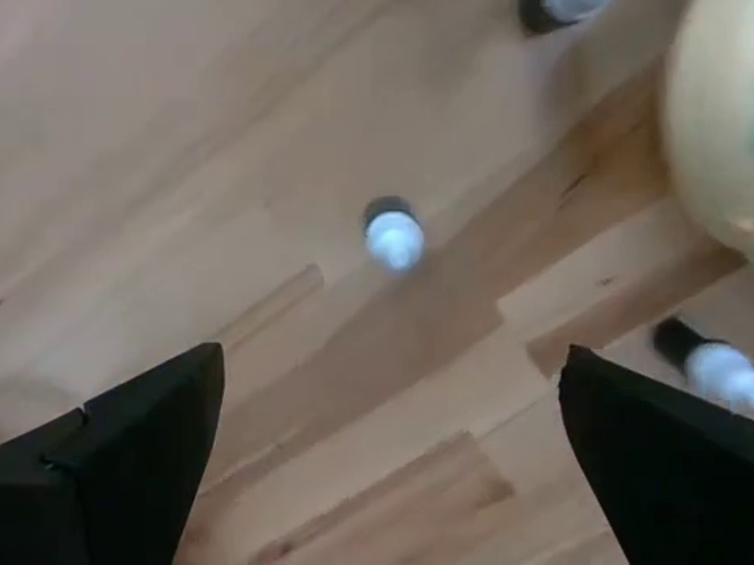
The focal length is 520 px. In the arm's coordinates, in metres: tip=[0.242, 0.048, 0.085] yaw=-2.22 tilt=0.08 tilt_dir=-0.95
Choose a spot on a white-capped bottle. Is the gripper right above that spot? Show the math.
White-capped bottle: pixel (394, 240)
Spot straight below the gripper: (375, 270)
Error right in the picture ≈ 0.003 m
Error up in the picture ≈ 0.019 m
Picture right, in the arm's axes = (cos(yaw), sin(yaw)) = (cos(-2.22), sin(-2.22)) = (-0.605, -0.797)
Picture up, in the arm's axes = (-sin(yaw), cos(yaw)) = (0.797, -0.605)
Move = error right × picture right + error up × picture up = 0.003 × (-0.605, -0.797) + 0.019 × (0.797, -0.605) = (0.013, -0.014) m
New position = tip + move = (0.242, 0.048) + (0.013, -0.014) = (0.255, 0.034) m
Length of the move = √(0.013² + (-0.014)²) = 0.019 m
Lined up (within 0.02 m)? 0.019 < 0.02, so yes
